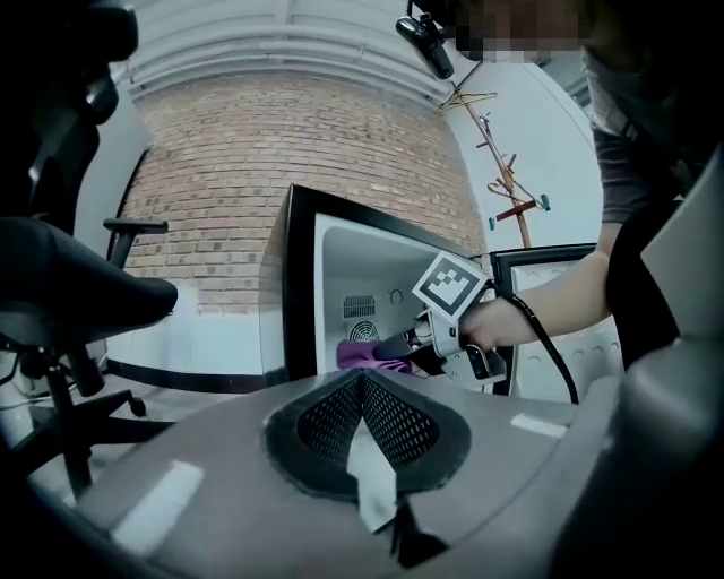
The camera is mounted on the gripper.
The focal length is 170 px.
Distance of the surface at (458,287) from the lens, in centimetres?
17
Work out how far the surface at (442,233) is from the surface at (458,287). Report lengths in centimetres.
108
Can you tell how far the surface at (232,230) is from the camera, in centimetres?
68
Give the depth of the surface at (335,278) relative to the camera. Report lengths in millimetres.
362
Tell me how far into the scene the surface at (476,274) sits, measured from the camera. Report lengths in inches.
6
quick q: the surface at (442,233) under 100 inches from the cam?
Yes
